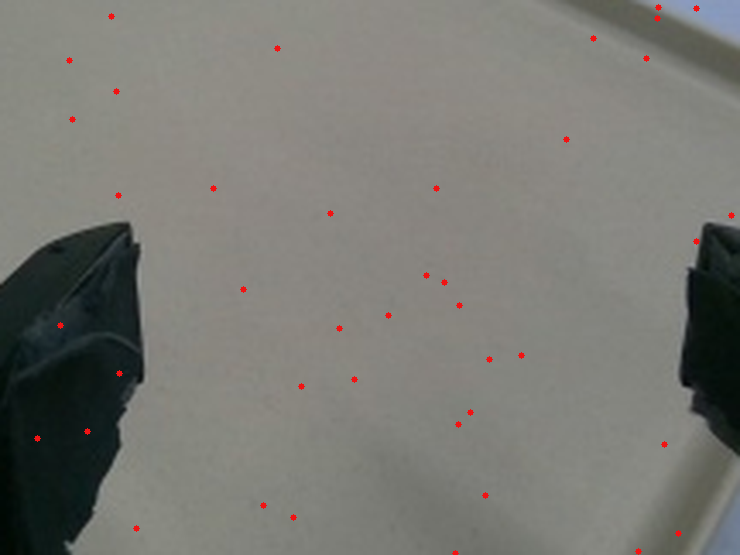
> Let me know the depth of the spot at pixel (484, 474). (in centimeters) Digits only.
16.3
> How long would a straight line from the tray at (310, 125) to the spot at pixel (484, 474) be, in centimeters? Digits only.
10.6
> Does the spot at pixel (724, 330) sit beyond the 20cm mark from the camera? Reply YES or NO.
NO.
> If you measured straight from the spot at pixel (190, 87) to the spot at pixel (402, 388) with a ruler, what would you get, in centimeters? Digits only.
11.1
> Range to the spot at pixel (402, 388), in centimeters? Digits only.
17.2
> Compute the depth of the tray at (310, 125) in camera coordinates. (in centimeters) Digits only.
21.1
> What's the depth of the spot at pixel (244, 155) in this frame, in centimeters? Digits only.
20.5
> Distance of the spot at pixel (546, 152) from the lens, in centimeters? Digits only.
20.6
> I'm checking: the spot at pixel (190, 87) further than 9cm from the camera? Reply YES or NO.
YES.
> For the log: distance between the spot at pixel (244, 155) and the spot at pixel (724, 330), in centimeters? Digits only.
14.4
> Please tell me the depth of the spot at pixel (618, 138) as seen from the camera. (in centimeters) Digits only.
20.9
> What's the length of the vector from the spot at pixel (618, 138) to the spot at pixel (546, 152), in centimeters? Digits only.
2.1
